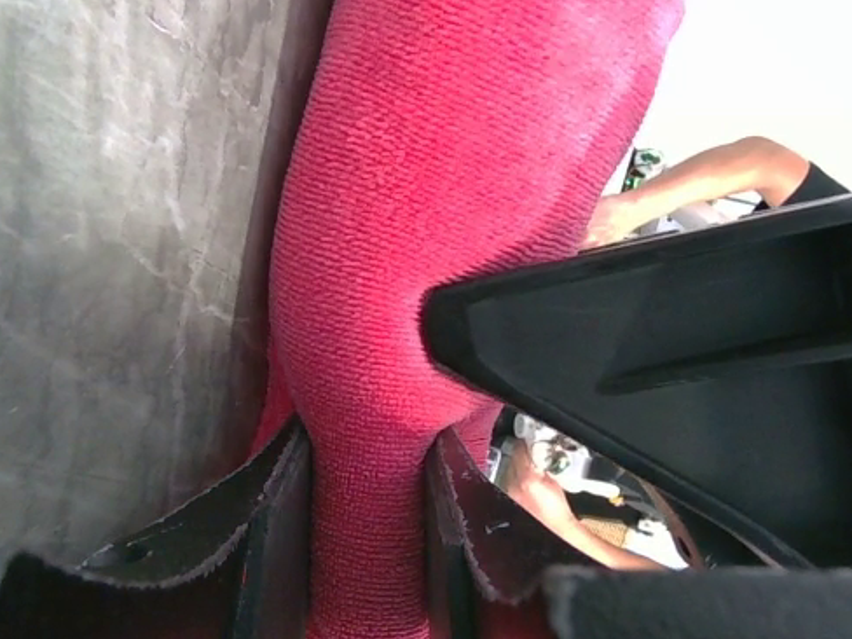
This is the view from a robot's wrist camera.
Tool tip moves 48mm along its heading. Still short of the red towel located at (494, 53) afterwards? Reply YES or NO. NO.
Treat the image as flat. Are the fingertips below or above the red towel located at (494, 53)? The fingertips appear below the red towel located at (494, 53) in the image.
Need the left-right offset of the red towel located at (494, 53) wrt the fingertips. Best guess: 2.0cm right.
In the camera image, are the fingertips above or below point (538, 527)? In the camera image, the fingertips are above point (538, 527).
